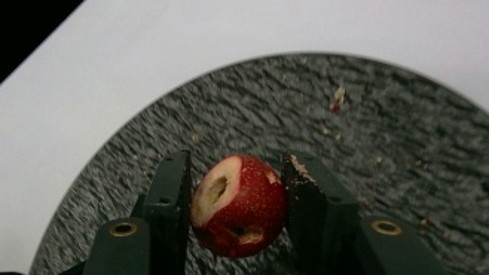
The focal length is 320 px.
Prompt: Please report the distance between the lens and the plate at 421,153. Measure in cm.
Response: 11.9 cm

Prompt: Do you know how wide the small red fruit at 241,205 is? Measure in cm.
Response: 2.9 cm

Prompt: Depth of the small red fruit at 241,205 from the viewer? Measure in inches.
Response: 3.5 in

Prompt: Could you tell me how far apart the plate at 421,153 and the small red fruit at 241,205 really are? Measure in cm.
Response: 7.7 cm

